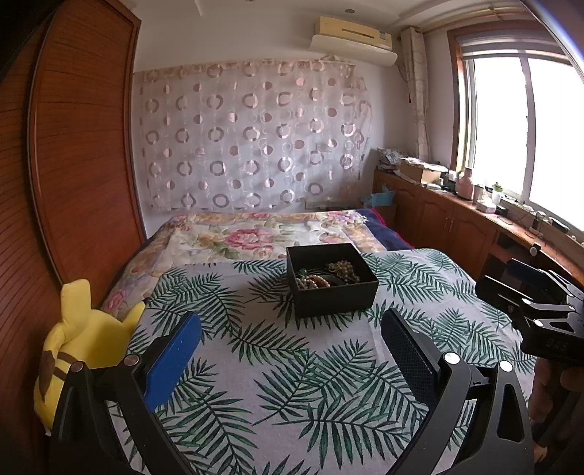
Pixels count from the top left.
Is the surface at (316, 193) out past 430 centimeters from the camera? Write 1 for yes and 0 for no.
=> 0
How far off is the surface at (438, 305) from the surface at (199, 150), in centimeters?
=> Somewhere around 211.0 centimeters.
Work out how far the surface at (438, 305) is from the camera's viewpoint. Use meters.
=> The surface at (438, 305) sits about 0.340 meters away.
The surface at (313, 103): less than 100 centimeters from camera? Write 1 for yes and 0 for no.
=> 0
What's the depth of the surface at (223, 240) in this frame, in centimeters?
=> That's 117.2 centimeters.
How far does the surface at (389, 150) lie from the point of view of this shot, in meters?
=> It's about 2.045 meters away.
